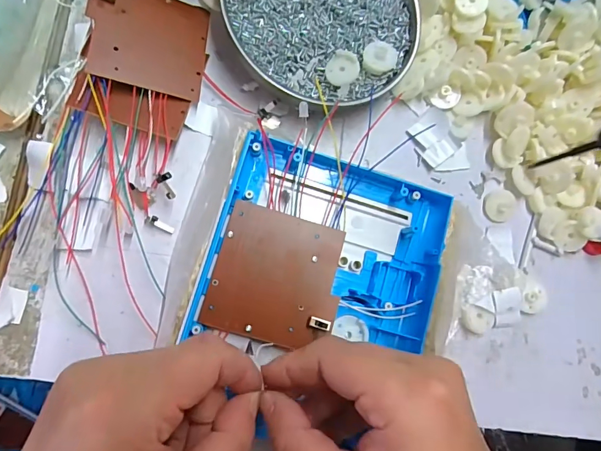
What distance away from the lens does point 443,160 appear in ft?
1.000

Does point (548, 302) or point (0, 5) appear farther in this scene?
point (548, 302)

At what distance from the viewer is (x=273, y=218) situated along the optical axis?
247 millimetres

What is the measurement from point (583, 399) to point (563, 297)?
0.074m

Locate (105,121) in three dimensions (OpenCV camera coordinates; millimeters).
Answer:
(-118, -63, 255)

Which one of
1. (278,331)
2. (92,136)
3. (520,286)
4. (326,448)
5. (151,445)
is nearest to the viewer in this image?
(151,445)

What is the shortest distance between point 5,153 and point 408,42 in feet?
0.881

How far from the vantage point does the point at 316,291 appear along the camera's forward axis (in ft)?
0.795

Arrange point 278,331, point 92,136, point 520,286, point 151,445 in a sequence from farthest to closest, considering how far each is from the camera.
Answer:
point 520,286, point 92,136, point 278,331, point 151,445

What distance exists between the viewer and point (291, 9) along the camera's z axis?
293mm

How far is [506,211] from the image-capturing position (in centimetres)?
30.8

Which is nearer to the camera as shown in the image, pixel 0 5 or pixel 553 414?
pixel 0 5

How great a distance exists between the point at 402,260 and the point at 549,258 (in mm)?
132

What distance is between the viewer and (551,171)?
0.993 ft

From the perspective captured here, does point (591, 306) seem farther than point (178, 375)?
Yes

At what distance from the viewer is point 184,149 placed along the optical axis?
0.282m

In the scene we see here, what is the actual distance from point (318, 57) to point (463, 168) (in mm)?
132

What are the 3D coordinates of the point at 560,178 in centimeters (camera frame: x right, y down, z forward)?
(18.6, -3.4, 30.0)

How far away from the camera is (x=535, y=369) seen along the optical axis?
0.986 ft

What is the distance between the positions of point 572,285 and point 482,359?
0.090 m

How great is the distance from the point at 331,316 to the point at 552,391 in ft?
0.612

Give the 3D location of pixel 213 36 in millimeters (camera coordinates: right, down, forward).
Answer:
(-61, -132, 293)

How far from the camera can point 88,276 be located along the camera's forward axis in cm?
26.1
